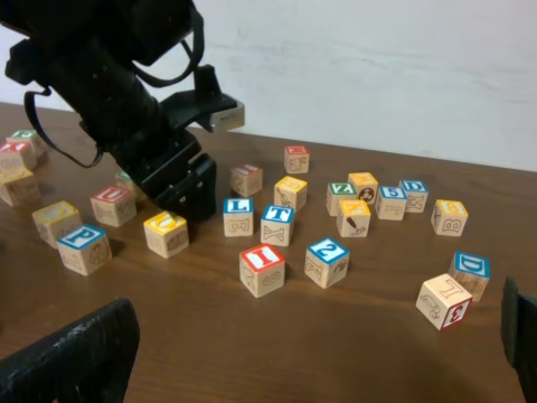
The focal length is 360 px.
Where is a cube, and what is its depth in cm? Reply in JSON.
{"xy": [445, 298], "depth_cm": 29.8}
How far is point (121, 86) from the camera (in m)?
0.28
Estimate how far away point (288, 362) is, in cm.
26.9
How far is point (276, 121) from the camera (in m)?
0.61
